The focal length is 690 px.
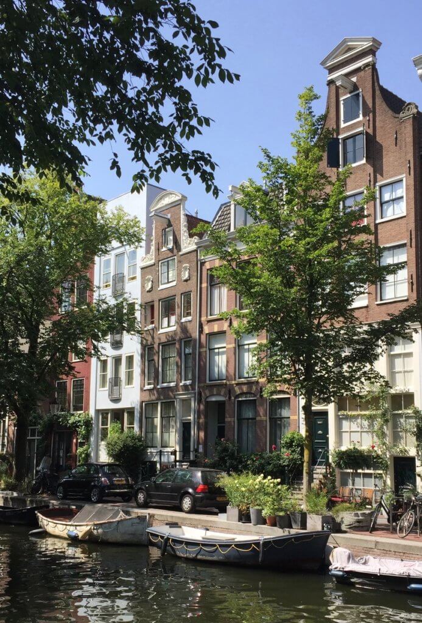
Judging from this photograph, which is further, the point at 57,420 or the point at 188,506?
the point at 57,420

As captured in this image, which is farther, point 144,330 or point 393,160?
point 144,330

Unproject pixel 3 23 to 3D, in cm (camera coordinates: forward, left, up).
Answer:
(1011, 305, 424)

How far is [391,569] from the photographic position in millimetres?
14133

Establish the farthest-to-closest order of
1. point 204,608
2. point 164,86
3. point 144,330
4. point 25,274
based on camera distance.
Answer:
point 144,330, point 25,274, point 204,608, point 164,86

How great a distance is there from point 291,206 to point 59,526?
1242 cm

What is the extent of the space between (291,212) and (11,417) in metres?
24.0

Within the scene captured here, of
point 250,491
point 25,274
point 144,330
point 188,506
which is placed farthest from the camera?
point 144,330

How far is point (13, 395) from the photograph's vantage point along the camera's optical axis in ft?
92.8

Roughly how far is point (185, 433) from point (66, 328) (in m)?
8.55

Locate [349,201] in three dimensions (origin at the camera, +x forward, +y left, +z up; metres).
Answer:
(26.97, -5.45, 4.34)

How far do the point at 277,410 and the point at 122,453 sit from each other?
10.0 meters

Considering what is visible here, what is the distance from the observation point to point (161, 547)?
18625mm

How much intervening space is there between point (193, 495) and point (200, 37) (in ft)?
52.3

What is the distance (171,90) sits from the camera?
399 inches

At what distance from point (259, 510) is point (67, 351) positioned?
47.1 feet

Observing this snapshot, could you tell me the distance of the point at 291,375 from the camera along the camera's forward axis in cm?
2027

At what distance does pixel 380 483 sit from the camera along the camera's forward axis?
24266 millimetres

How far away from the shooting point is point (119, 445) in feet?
115

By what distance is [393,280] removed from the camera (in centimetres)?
2469

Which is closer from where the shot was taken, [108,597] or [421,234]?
[108,597]

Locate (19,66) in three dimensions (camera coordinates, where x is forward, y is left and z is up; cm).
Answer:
(998, 278, 357)

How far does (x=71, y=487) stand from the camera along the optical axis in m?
27.9
